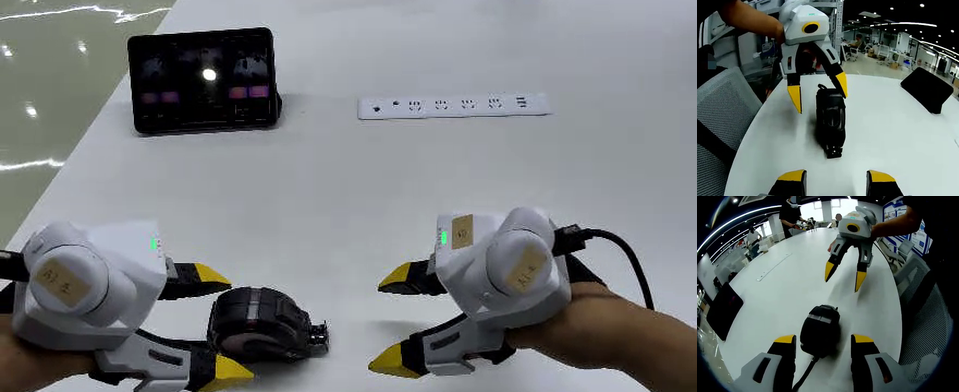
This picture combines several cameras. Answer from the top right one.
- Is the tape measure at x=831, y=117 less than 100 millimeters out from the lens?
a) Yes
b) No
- b)
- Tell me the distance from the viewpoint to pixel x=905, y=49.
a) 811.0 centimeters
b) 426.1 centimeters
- b)
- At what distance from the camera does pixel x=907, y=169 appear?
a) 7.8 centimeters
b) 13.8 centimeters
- b)
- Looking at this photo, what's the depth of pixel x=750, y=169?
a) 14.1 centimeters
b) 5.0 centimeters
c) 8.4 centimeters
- a)
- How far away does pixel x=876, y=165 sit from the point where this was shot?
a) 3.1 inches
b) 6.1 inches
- b)
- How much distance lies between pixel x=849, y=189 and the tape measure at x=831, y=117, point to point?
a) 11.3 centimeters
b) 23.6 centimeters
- a)
